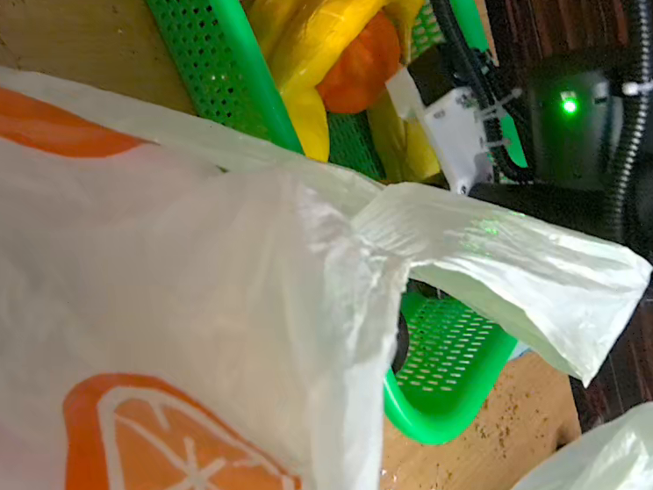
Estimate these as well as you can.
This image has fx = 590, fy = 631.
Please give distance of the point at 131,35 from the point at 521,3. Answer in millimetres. 547 millimetres
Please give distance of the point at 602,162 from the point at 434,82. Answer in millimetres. 116 millimetres
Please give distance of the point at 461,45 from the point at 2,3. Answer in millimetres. 250 millimetres
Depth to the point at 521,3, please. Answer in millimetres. 731 millimetres
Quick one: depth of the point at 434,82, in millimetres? 372 millimetres
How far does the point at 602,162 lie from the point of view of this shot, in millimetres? 301 millimetres
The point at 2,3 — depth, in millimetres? 302 millimetres
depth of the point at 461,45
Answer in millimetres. 343 millimetres
